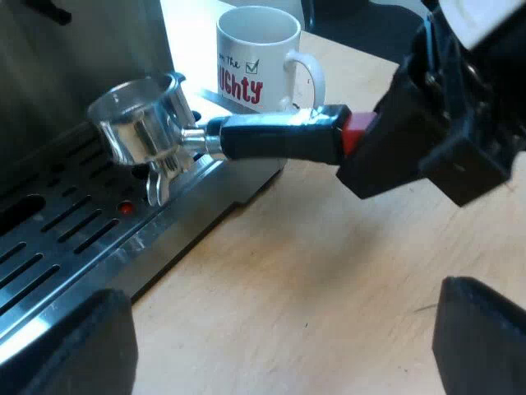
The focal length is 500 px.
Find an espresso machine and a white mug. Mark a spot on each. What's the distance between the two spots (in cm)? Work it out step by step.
Espresso machine: at (83, 230), depth ≈ 33.2 cm
White mug: at (258, 37), depth ≈ 51.7 cm
Difference in the image plane ≈ 22.2 cm
Depth difference = 51.7 - 33.2 = 18.5 cm
Total distance = √(difference in the image plane² + depth difference²) = √(22.2² + 18.5²) = 28.9 cm
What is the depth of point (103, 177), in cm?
37.0
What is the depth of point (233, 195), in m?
0.400
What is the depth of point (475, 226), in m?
0.438
